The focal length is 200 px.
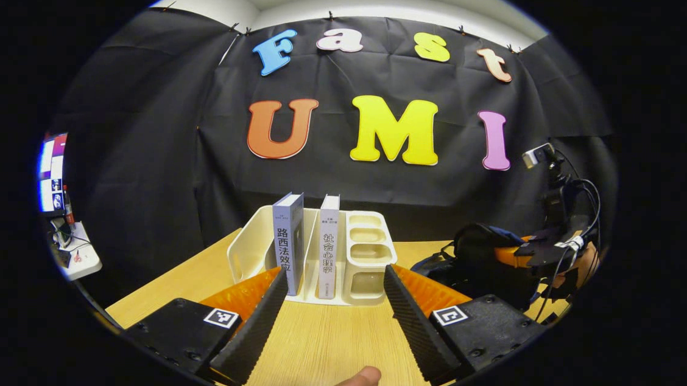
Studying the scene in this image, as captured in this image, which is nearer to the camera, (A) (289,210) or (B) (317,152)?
(A) (289,210)

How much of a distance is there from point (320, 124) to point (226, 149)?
0.427m

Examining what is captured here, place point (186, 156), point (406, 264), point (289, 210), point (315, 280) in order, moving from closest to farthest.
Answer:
point (289, 210), point (315, 280), point (406, 264), point (186, 156)

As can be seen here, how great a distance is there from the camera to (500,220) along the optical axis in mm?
593

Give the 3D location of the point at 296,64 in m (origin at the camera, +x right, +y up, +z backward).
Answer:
(-0.205, 0.655, -0.664)

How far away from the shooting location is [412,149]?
0.685 metres

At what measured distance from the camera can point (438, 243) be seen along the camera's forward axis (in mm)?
679

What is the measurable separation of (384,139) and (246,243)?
0.601 meters

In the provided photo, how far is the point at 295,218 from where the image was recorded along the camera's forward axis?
1.269 feet

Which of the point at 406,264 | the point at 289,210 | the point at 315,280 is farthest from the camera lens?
the point at 406,264

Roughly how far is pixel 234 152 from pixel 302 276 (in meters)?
0.622

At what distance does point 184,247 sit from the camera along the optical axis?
64.3cm

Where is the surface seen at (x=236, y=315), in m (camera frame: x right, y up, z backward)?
(-0.048, -0.065, -0.061)

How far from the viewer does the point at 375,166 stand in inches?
27.86

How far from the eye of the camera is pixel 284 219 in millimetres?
334

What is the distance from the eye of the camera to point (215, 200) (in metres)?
0.740

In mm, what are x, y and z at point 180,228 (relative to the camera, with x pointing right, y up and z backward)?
(-741, -190, -631)

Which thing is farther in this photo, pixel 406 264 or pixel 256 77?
pixel 256 77

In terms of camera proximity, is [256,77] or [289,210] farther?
[256,77]

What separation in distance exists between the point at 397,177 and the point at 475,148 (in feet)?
1.237

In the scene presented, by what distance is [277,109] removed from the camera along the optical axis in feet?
2.254

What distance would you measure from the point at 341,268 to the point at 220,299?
0.428m

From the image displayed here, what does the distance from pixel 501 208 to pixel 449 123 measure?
18.28 inches
